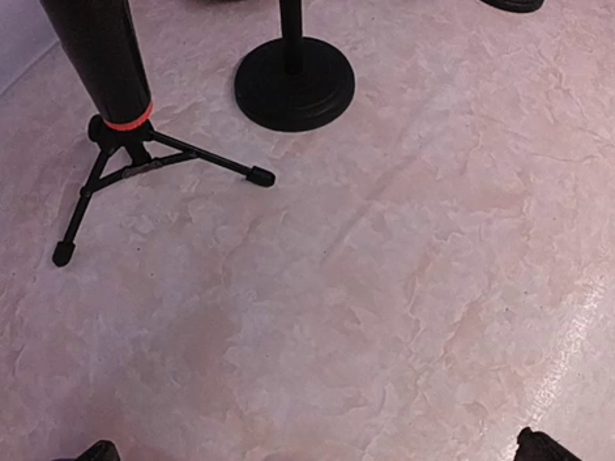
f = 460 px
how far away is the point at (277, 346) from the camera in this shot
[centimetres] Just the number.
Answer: 31.8
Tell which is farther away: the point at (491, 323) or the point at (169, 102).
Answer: point at (169, 102)
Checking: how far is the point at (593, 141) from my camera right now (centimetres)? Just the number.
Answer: 38.6
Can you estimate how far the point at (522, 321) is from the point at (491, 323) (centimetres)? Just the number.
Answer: 2.6
